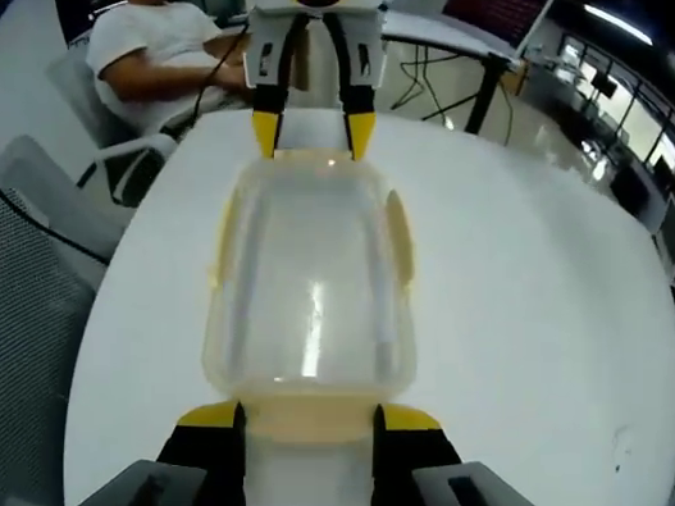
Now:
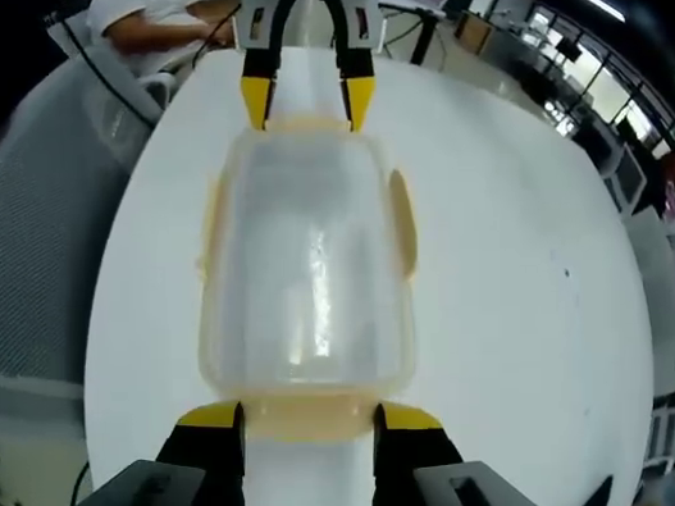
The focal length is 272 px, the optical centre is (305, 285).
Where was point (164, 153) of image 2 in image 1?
[110, 334]
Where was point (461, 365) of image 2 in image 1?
out of view
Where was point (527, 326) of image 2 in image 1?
out of view
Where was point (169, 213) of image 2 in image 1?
[119, 452]
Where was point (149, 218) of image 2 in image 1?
[98, 446]
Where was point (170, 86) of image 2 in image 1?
[169, 150]
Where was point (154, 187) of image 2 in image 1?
[99, 398]
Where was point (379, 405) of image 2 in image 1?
on the gripper
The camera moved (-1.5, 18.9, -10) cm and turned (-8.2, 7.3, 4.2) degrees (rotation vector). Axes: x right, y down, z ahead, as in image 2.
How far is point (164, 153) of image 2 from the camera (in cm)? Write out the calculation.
In image 1: (110, 334)
Lens distortion: too large to triangulate
Depth ≈ 26.7 cm
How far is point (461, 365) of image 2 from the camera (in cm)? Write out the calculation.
In image 1: out of view, so can't triangulate
Depth ≈ 20.6 cm
